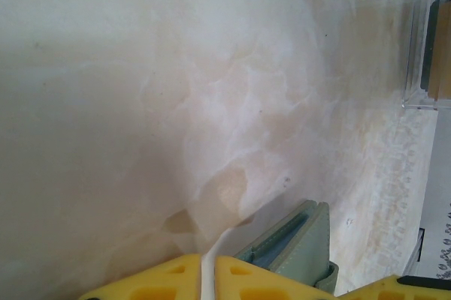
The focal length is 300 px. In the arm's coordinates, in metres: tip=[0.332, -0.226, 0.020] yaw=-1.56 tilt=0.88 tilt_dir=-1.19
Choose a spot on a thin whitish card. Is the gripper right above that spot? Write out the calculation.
Thin whitish card: pixel (223, 238)
Where the gripper would land: (193, 262)
Offset right in the picture ~ 0.015 m
Offset up in the picture ~ 0.003 m
Picture right, in the arm's axes = (cos(yaw), sin(yaw)) = (cos(-1.56), sin(-1.56)) = (0.011, -1.000)
Picture up, in the arm's axes = (-sin(yaw), cos(yaw)) = (1.000, 0.011)
Move = offset right * picture right + offset up * picture up = 0.015 * (0.011, -1.000) + 0.003 * (1.000, 0.011) = (0.003, -0.015) m
Goal = tip + move = (0.332, -0.226) + (0.003, -0.015) = (0.335, -0.241) m
Distance to move = sqrt(0.003**2 + (-0.015)**2) = 0.015 m
Lined up (within 0.02 m)? 0.015 < 0.02, so yes
